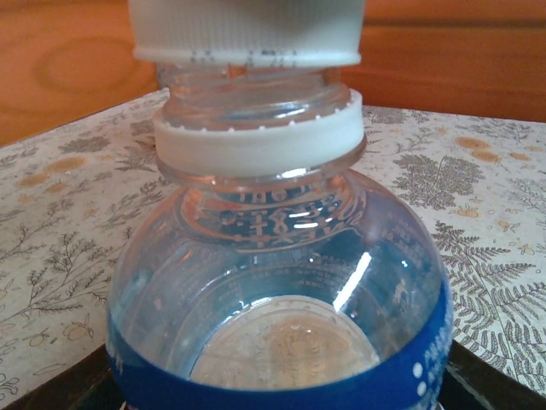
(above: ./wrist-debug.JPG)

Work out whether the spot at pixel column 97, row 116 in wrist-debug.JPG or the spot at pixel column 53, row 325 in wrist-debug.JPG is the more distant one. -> spot at pixel column 97, row 116 in wrist-debug.JPG
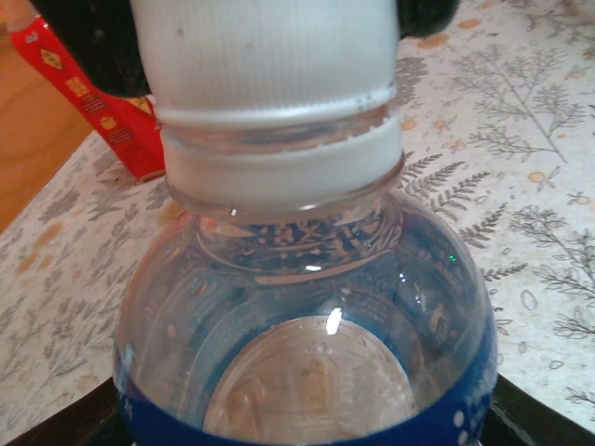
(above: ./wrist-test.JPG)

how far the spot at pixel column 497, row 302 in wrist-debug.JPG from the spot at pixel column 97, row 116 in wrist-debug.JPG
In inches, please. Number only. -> 22.2
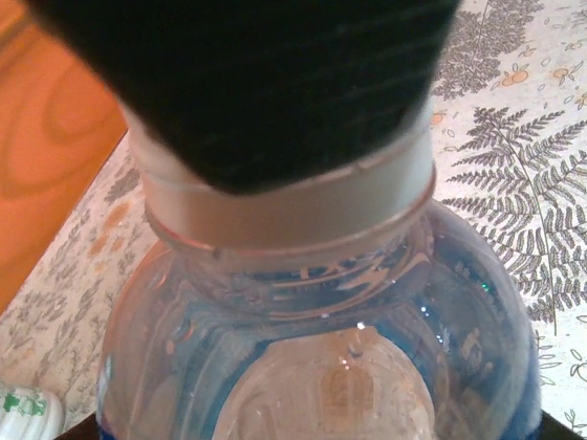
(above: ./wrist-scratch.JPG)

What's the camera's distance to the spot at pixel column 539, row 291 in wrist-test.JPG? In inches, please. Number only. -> 6.6
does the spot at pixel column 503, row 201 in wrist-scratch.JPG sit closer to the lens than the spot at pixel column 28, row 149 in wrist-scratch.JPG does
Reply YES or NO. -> YES
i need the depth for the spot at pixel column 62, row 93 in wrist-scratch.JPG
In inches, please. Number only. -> 24.4
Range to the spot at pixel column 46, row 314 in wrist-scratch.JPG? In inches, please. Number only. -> 16.3
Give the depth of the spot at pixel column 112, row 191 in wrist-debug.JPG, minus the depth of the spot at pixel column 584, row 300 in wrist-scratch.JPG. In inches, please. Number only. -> 6.0
